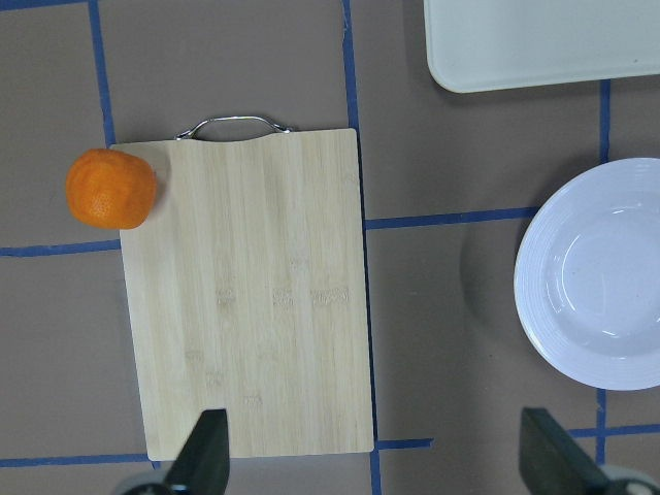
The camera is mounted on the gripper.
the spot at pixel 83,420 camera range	52.2 centimetres
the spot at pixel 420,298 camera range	49.1 centimetres
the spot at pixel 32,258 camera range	49.7 centimetres
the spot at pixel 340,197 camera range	47.0 centimetres
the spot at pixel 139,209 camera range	42.3 centimetres
